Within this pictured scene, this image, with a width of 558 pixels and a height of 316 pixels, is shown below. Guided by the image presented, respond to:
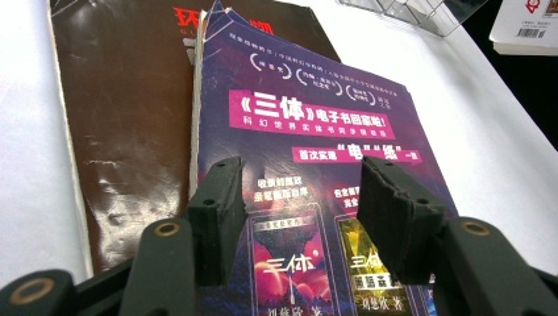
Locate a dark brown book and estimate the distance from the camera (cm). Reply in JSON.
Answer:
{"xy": [124, 119], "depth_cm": 13.4}

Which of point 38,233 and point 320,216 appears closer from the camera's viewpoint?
point 38,233

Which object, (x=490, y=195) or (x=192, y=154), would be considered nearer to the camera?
(x=192, y=154)

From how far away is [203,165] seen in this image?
0.125m

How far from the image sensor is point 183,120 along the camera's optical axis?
150mm

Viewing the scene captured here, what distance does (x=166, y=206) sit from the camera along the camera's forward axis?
0.125 metres

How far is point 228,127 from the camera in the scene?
142 millimetres

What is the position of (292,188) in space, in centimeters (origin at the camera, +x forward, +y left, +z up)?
(14.6, -0.7, -1.5)

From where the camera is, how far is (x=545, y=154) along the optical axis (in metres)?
0.419

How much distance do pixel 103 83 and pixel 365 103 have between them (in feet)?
0.549

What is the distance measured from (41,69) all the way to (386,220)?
0.517ft

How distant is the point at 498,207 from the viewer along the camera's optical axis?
272 millimetres

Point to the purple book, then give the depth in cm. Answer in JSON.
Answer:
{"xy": [316, 132], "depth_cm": 17.3}

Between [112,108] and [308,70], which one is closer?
[112,108]

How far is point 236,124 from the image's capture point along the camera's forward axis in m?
0.146

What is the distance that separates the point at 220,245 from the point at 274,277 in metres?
0.058

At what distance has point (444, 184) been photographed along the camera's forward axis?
0.211 meters

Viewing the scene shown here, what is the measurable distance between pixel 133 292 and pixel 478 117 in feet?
1.384

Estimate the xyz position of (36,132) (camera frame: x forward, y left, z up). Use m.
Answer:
(0.117, 0.100, 0.011)
